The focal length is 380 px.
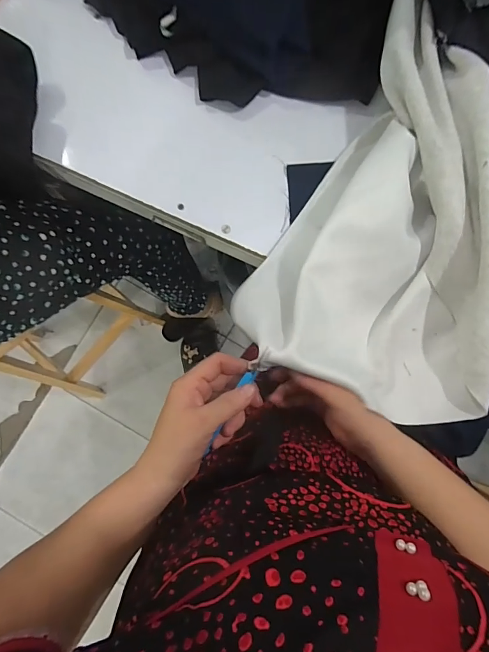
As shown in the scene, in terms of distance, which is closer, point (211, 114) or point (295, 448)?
point (295, 448)

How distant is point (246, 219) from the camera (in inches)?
22.50

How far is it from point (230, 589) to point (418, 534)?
0.177m

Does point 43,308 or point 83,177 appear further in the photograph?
point 43,308

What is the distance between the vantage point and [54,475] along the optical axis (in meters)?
1.217

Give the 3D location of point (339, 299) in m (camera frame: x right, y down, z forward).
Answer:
(0.103, -0.028, 0.404)

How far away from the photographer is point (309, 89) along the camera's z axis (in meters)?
0.522

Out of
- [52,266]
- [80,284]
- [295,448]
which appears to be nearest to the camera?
[295,448]

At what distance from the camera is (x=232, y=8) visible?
46.1 cm

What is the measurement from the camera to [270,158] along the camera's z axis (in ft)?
1.803

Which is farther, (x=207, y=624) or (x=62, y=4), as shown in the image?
(x=62, y=4)

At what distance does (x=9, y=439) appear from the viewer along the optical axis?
124.2cm

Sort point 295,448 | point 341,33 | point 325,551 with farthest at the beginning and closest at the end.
point 341,33, point 295,448, point 325,551

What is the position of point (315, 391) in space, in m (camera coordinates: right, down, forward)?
(0.068, 0.062, 0.353)

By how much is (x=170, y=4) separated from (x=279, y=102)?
17.3 centimetres

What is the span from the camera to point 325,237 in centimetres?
40.1

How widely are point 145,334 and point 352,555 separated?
1.083 meters

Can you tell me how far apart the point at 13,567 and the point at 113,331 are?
82.4 cm

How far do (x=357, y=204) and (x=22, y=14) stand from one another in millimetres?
531

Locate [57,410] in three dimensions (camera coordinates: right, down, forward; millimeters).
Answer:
(-596, 272, 1235)

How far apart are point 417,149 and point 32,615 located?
21.65 inches

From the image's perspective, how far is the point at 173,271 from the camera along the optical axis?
0.768 metres

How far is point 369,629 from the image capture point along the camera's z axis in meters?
0.177
